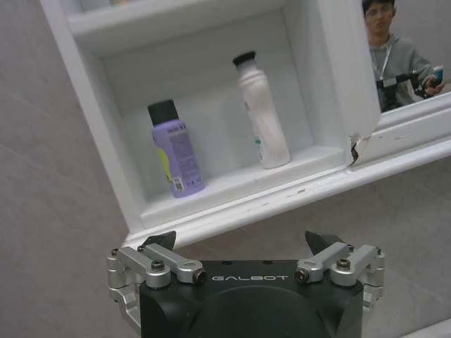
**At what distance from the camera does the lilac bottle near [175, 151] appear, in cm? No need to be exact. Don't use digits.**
Thirty-three centimetres

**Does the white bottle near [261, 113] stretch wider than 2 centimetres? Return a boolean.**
True

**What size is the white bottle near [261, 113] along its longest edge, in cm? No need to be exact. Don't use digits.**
Fifteen centimetres

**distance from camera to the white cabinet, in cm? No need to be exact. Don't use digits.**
Thirty-two centimetres

